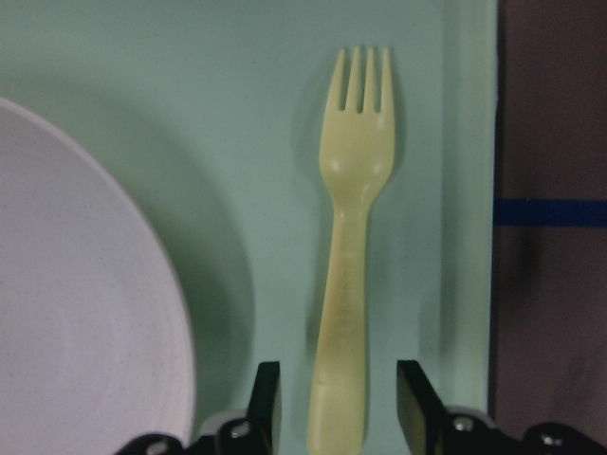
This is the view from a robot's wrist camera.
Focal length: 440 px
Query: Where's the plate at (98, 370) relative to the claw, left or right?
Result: Left, judging by the image.
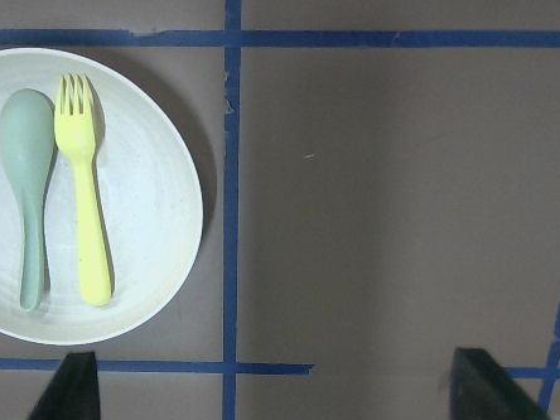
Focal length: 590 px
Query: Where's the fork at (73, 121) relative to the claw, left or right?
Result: Left, judging by the image.
